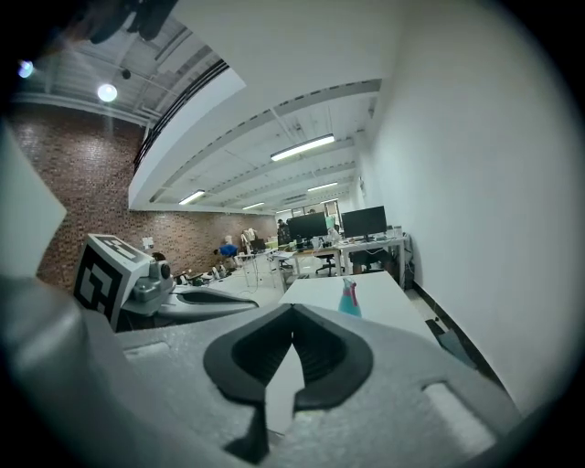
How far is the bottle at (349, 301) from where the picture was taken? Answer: Approximately 0.4 meters.
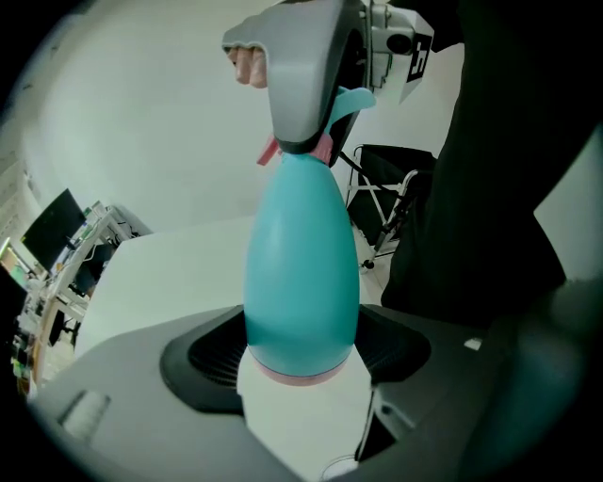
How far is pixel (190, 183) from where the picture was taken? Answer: Approximately 0.9 meters.
